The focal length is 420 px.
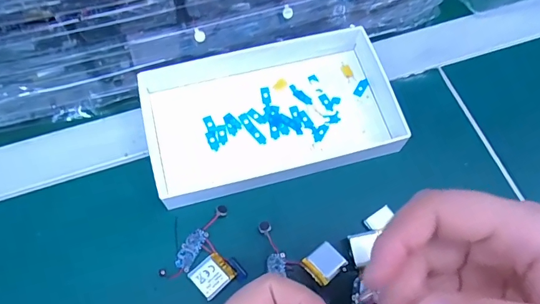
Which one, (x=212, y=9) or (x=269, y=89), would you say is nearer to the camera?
(x=212, y=9)

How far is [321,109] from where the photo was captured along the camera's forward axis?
32.3cm

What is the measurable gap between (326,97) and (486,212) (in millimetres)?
181

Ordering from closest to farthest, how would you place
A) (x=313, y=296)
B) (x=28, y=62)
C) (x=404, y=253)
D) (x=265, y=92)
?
1. (x=404, y=253)
2. (x=313, y=296)
3. (x=28, y=62)
4. (x=265, y=92)

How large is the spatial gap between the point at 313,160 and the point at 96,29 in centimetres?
17.1

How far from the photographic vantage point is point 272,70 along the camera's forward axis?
13.26 inches

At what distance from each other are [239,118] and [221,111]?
15 mm

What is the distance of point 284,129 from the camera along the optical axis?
1.036 feet

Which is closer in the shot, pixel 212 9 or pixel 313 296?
pixel 313 296

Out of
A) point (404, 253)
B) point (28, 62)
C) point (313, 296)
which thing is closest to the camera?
point (404, 253)

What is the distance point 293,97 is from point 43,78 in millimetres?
179

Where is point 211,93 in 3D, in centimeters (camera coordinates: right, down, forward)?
(-4.5, -4.5, 32.8)

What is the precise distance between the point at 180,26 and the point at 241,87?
2.62 inches

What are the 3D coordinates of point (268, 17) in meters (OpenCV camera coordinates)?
(-0.001, -0.101, 0.315)

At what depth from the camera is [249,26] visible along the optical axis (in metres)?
0.319

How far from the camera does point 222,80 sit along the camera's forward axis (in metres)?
0.335

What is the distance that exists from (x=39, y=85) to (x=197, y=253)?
0.162 metres

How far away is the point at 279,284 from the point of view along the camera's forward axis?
0.195 meters

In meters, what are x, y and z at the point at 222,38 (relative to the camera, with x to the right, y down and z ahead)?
(-0.037, -0.087, 0.324)

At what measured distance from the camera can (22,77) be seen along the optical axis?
0.944 ft

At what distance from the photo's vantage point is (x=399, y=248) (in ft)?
0.545

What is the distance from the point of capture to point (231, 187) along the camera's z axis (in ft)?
0.967

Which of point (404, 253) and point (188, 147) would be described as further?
point (188, 147)
